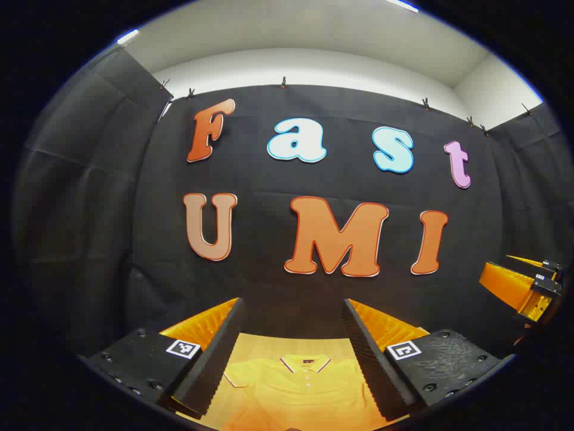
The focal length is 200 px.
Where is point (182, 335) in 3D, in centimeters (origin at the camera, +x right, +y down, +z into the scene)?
(-6.2, 7.8, 7.7)

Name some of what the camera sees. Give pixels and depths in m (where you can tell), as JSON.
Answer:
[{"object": "booth wall", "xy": [295, 287], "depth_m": 0.664}, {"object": "shirt", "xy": [301, 392]}, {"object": "table", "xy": [295, 346], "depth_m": 0.627}]

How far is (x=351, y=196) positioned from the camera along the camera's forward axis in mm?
660

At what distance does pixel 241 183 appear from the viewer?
0.69 m

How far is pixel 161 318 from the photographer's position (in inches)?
26.61

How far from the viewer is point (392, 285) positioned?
63.3cm

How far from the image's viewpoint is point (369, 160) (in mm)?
662

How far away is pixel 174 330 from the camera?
0.264ft

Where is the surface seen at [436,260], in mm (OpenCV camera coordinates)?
(636, 217, 614)

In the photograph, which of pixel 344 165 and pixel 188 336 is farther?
pixel 344 165

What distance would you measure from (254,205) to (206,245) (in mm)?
262

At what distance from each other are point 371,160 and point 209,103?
32.06 inches

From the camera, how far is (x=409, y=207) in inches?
25.08

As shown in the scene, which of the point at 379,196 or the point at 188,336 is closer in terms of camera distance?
the point at 188,336

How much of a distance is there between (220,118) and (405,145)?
81.0 cm

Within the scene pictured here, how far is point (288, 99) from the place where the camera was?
0.70 metres

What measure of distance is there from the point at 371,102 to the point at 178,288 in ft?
4.21
